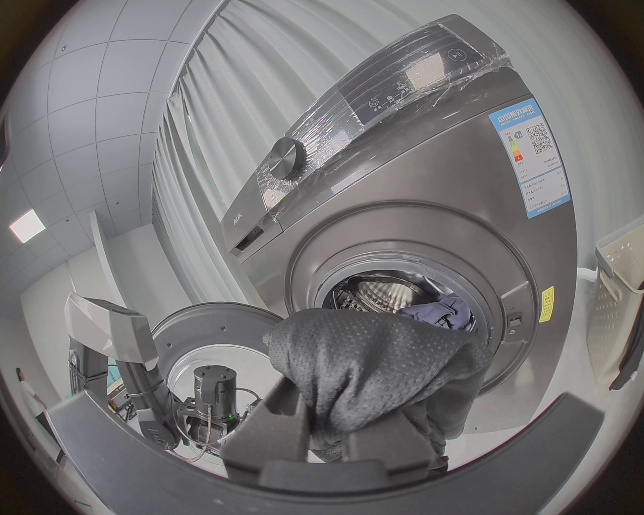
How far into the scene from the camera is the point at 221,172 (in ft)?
3.437

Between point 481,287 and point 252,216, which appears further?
point 252,216

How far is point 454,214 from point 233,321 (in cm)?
39.7

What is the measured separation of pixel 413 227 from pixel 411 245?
0.082 feet

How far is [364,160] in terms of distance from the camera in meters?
0.177

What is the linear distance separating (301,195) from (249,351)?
32.1 centimetres

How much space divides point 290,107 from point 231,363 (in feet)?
3.399

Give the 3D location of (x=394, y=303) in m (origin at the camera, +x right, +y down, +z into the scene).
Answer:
(0.248, 0.159, 0.557)

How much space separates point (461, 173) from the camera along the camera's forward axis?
0.438 ft

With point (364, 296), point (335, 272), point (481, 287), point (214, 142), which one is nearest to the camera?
point (481, 287)

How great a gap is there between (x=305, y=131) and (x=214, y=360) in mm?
438

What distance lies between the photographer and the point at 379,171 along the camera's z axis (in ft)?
0.574

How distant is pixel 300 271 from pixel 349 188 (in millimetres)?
180

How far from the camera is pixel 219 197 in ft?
3.834

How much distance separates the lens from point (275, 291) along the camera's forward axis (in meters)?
0.383

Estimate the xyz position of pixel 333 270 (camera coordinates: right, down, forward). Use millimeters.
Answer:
(18, 21, 276)

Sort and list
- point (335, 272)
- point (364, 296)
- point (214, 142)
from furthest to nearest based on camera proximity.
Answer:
point (214, 142), point (364, 296), point (335, 272)

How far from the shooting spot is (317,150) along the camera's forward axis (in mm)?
195

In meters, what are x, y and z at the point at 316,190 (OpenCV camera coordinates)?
(-0.008, -0.089, 0.224)

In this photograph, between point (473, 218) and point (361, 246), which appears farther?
point (361, 246)

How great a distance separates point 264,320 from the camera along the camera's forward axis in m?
0.339

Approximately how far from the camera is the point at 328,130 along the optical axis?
0.588ft

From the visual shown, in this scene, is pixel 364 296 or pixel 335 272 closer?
pixel 335 272
